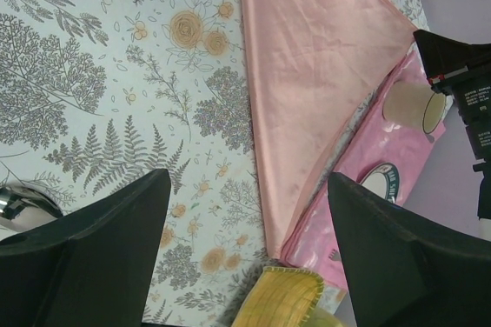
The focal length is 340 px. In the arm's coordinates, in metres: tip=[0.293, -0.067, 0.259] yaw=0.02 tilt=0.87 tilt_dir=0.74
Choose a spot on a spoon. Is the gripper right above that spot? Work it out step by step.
Spoon: at (20, 208)
Where the gripper would land: (81, 90)
Gap right in the picture ≈ -0.070 m
Gap up in the picture ≈ -0.092 m
Picture right, in the arm's axes = (cos(yaw), sin(yaw)) = (cos(0.02), sin(0.02)) = (1.000, 0.020)
Picture up, in the arm's axes = (-sin(yaw), cos(yaw)) = (-0.020, 1.000)
Move = gap right × picture right + gap up × picture up = -0.070 × (1.000, 0.020) + (-0.092) × (-0.020, 1.000) = (-0.068, -0.093) m
Goal = tip + move = (0.293, -0.067) + (-0.068, -0.093) = (0.225, -0.160) m
Distance to move = √((-0.068)² + (-0.093)²) = 0.115 m
Lined up (within 0.02 m)? 0.115 ≥ 0.02, so no
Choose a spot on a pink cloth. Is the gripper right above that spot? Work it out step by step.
Pink cloth: at (328, 36)
Where the gripper would land: (81, 90)
Gap right in the picture ≈ 0.350 m
Gap up in the picture ≈ 0.036 m
Picture right, in the arm's axes = (cos(yaw), sin(yaw)) = (cos(0.02), sin(0.02)) = (1.000, 0.020)
Picture up, in the arm's axes = (-sin(yaw), cos(yaw)) = (-0.020, 1.000)
Move = gap right × picture right + gap up × picture up = 0.350 × (1.000, 0.020) + 0.036 × (-0.020, 1.000) = (0.349, 0.043) m
Goal = tip + move = (0.293, -0.067) + (0.349, 0.043) = (0.642, -0.024) m
Distance to move = √(0.349² + 0.043²) = 0.352 m
Lined up (within 0.02 m)? 0.352 ≥ 0.02, so no
